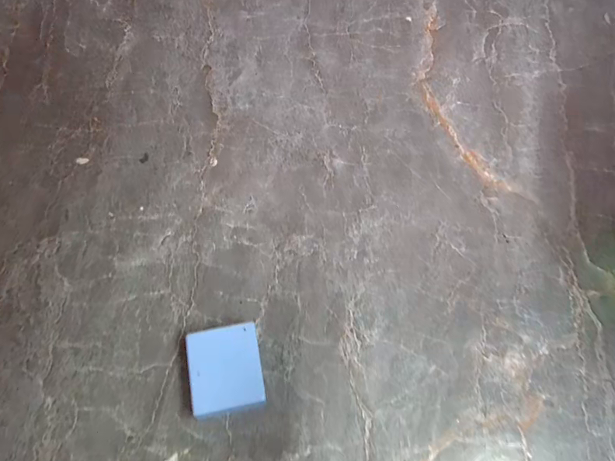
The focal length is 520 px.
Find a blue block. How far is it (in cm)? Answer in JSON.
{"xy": [227, 387], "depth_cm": 20.6}
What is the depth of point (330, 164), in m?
0.265
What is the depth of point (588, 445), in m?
0.218
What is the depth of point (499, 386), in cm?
22.6
